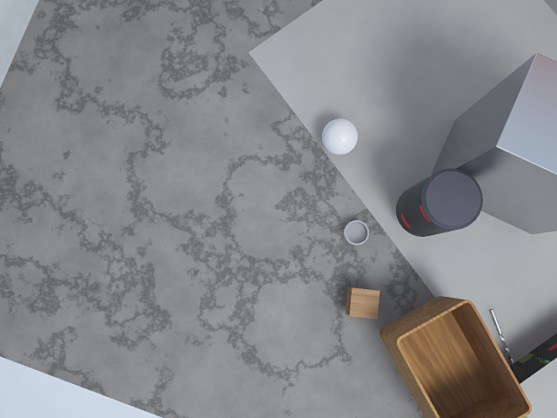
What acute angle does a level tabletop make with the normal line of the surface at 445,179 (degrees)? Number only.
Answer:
90
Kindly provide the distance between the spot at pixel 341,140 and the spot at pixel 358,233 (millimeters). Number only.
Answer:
120
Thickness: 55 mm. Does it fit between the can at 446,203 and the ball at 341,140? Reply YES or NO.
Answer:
YES
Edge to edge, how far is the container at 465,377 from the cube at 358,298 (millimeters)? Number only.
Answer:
18
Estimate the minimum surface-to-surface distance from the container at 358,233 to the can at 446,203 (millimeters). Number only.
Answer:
41
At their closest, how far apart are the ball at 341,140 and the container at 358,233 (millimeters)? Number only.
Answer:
84
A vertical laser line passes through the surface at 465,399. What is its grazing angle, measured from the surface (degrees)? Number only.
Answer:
90
